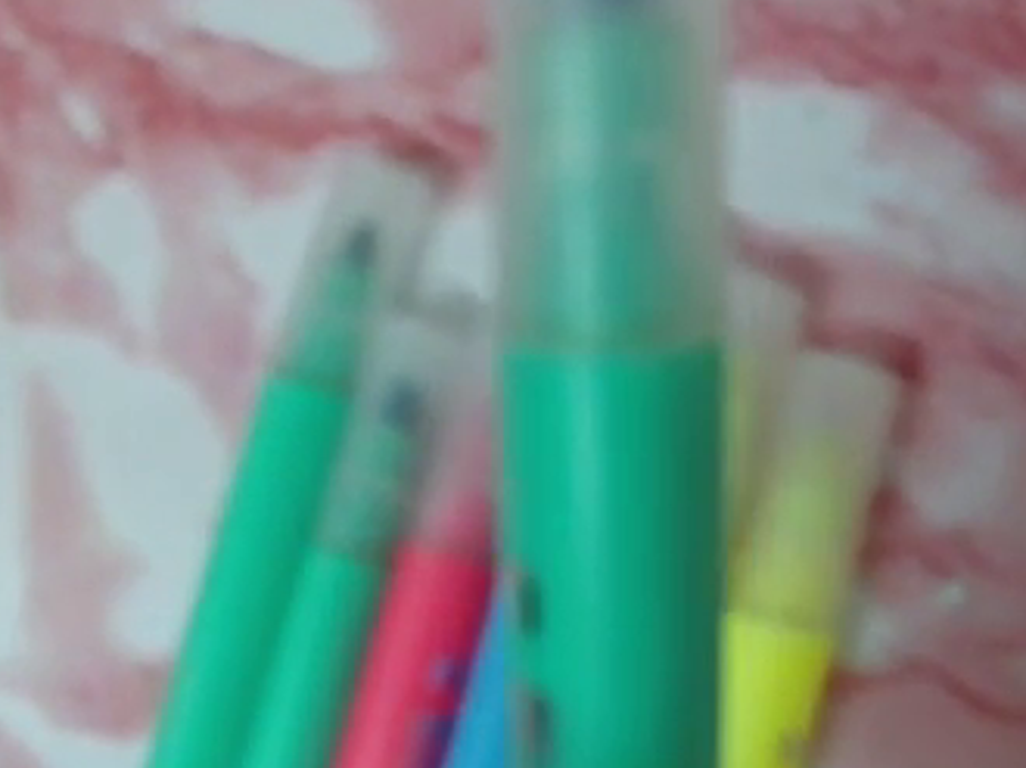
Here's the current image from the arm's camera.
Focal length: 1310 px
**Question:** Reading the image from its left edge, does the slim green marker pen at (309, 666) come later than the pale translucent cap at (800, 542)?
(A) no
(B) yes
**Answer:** A

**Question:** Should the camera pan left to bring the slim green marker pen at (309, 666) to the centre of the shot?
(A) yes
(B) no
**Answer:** A

